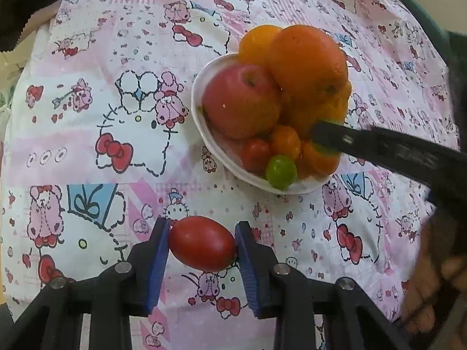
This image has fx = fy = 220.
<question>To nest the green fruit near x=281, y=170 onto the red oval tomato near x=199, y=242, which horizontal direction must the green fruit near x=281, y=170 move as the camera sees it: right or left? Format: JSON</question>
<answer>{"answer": "left"}</answer>
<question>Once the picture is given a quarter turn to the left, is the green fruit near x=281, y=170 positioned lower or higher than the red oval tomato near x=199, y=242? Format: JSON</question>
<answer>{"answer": "higher"}</answer>
